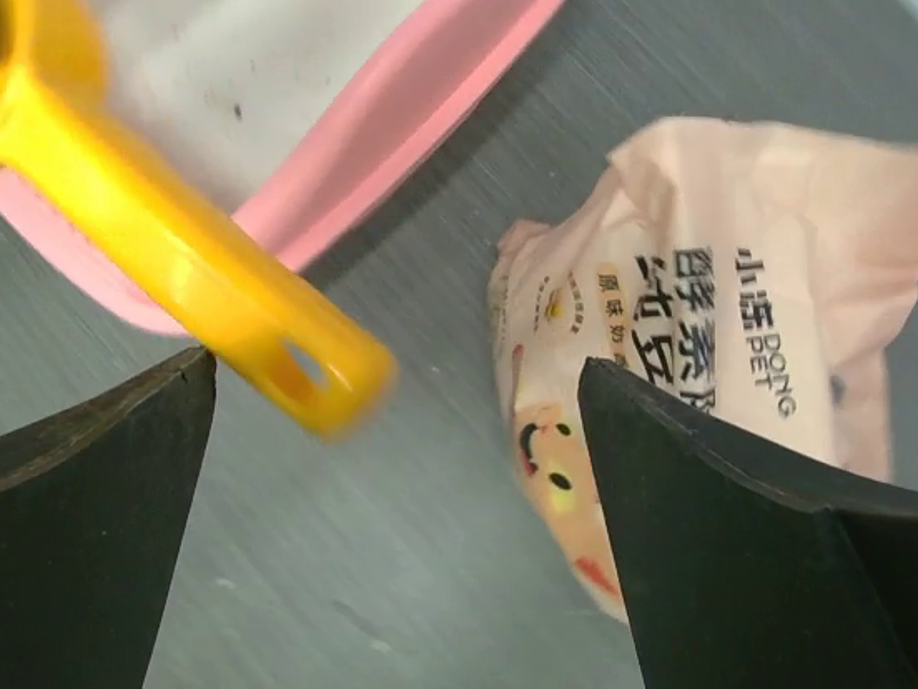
Is the litter box at [303, 39]'s pixel x-coordinate greater than half the image width? No
Say someone nudges the litter box at [303, 39] straight away from the middle of the picture. Would it slide left or right? Left
